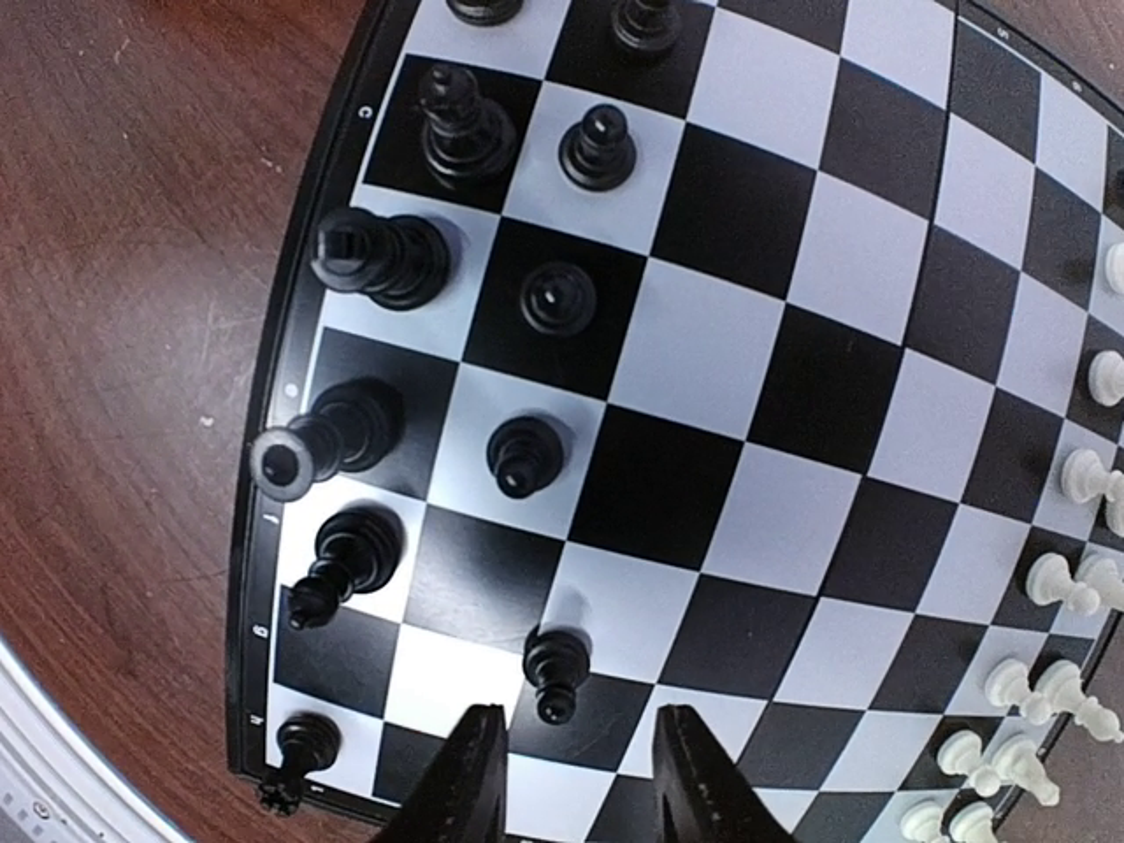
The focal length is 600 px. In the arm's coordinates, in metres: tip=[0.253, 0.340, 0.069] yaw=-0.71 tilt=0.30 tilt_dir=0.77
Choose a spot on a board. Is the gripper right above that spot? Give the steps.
Board: at (821, 403)
Spot straight below the gripper: (575, 641)
Offset right in the picture: about 0.056 m
Offset up in the picture: about 0.052 m
Picture right, in the arm's axes = (cos(yaw), sin(yaw)) = (cos(-0.71), sin(-0.71)) = (0.758, -0.652)
Picture up, in the arm's axes = (-sin(yaw), cos(yaw)) = (0.652, 0.758)
Move = offset right * picture right + offset up * picture up = 0.056 * (0.758, -0.652) + 0.052 * (0.652, 0.758) = (0.076, 0.003) m
New position = tip + move = (0.253, 0.340) + (0.076, 0.003) = (0.329, 0.343) m
Length of the move = sqrt(0.076^2 + 0.003^2) = 0.076 m
Lined up (within 0.02 m)? 0.076 >= 0.02, so no
